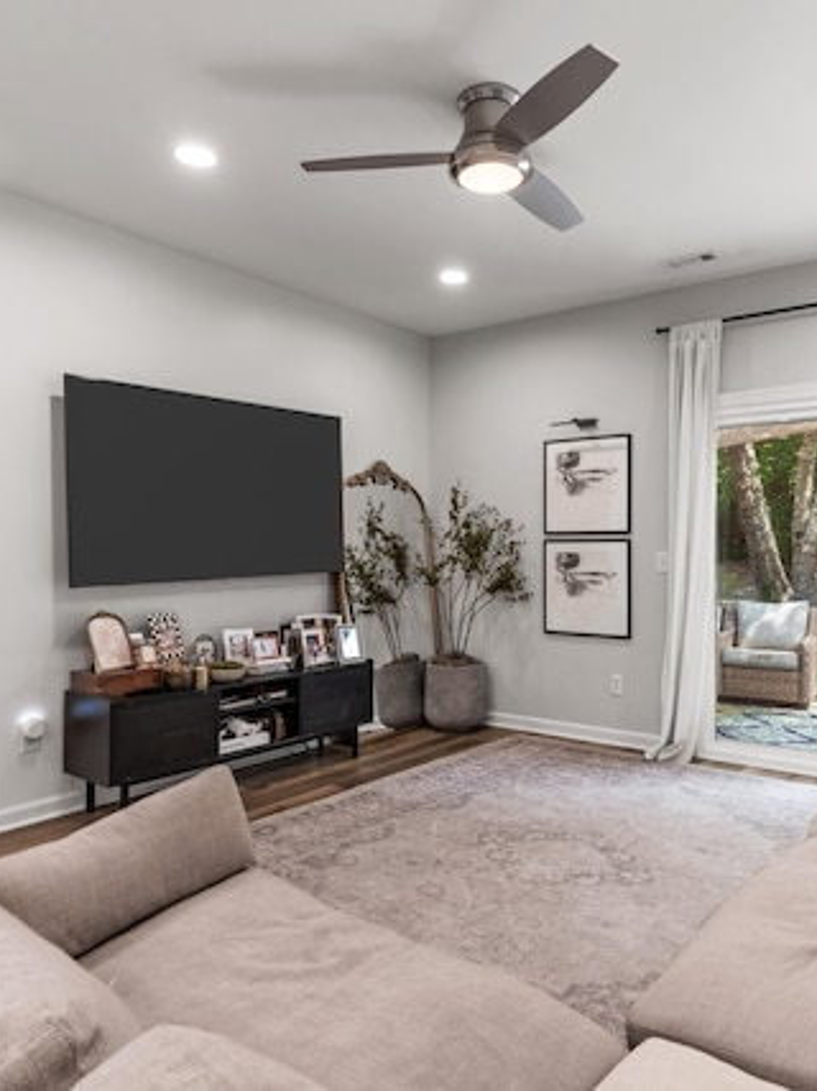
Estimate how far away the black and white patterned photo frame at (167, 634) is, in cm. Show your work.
Edge pixels: (161, 611), (170, 664)
True size: about 26.3 cm
Size in the image = sqrt((170 - 161)^2 + (664 - 611)^2) = 54 px
Focal length: about 800 px
Depth = focal length * true size / size in the image = 800 * 26.3 / 54 = 389.6 cm
